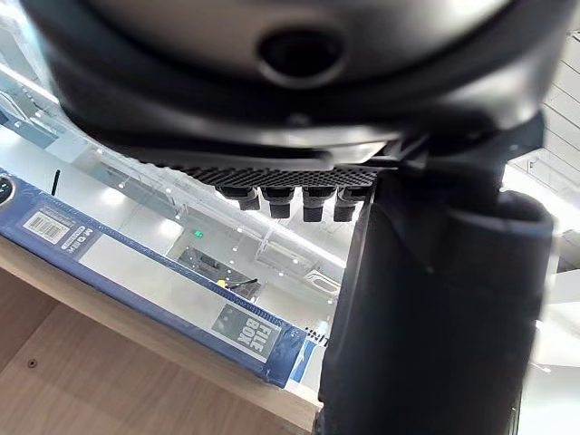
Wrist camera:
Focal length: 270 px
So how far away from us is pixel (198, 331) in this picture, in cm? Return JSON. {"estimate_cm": 18.1}
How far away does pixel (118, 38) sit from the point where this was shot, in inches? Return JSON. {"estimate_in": 1.6}
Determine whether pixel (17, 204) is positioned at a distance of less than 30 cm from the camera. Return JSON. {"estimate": true}
